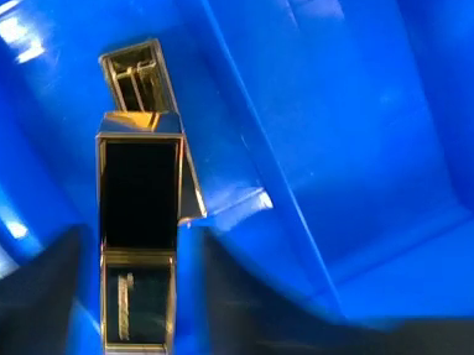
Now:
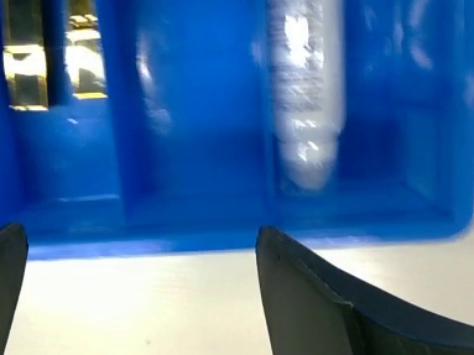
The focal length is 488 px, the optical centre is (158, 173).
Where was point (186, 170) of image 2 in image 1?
out of view
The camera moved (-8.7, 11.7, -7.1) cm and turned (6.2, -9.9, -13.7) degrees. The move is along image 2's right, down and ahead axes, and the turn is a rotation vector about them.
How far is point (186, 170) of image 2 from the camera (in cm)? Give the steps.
Match in image 1: out of view, so can't triangulate
Estimated depth ≈ 31.9 cm
